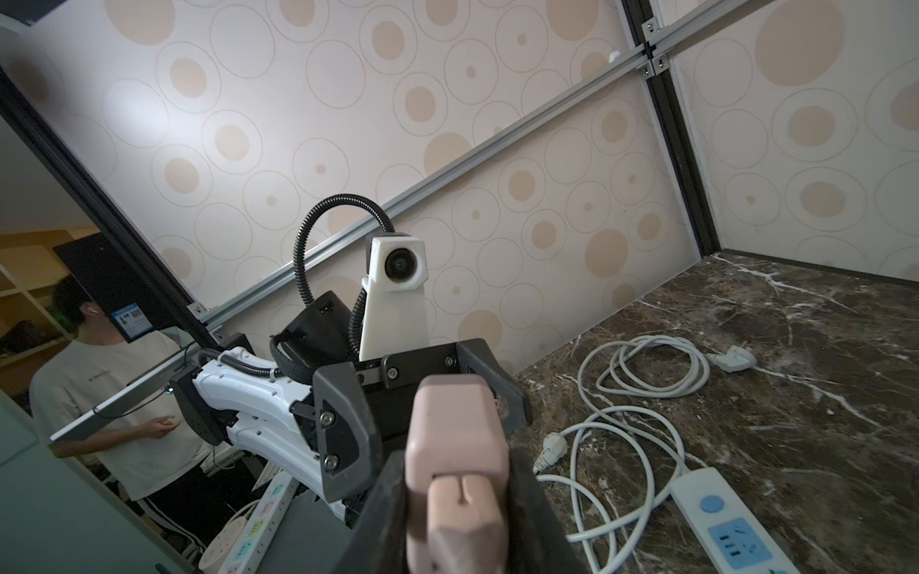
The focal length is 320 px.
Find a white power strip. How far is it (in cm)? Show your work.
Position in the image: (742, 548)
Endpoints: (706, 551), (752, 514)
Span in the image = √((752 − 706)² + (551 − 514)²) = 59 px
Physical span ≈ 5.5 cm
Depth = focal length × physical span / span in the image = 320 × 5.5 / 59 = 29.8 cm
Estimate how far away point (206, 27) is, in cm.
54.8
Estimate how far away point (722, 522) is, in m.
0.304
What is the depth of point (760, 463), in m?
0.351
